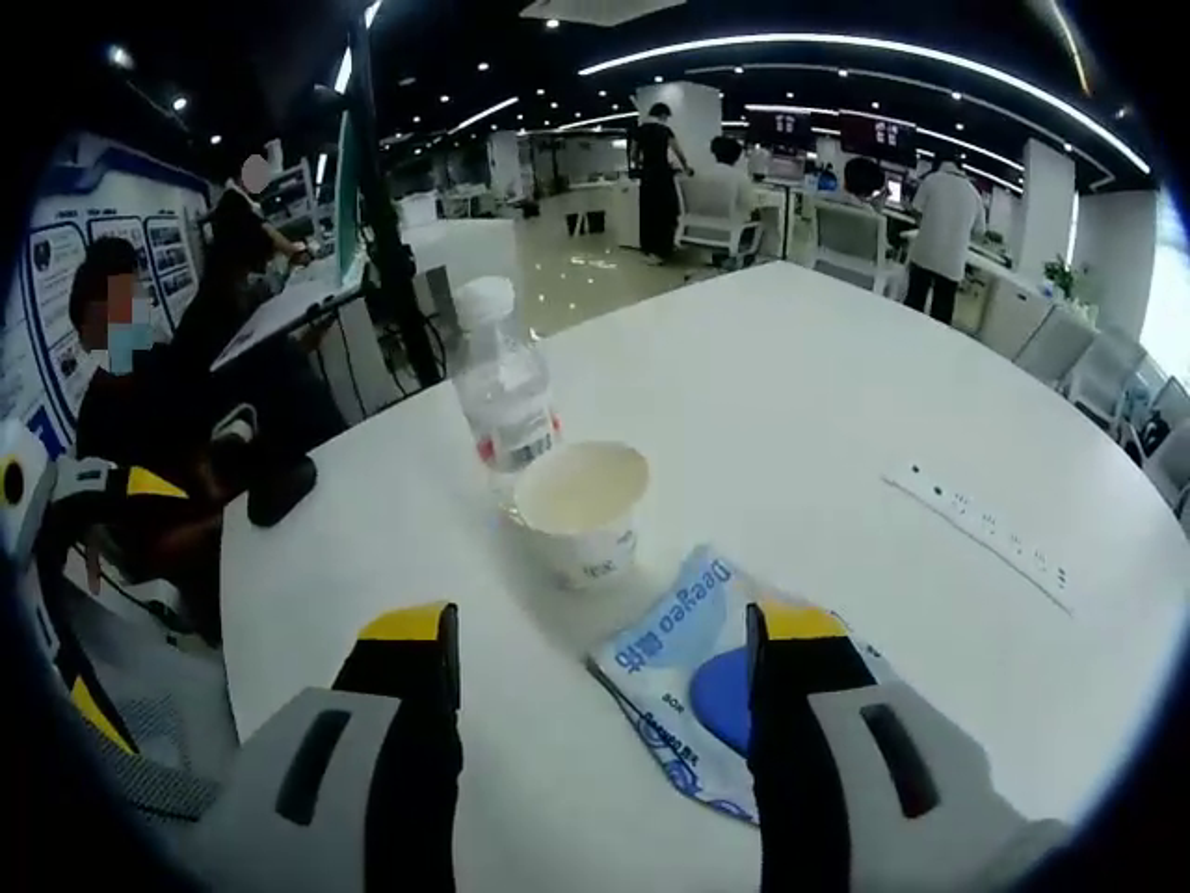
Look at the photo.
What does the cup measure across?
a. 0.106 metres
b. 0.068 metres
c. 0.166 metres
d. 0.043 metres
b. 0.068 metres
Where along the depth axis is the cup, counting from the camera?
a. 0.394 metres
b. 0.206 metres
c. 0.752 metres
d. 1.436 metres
b. 0.206 metres
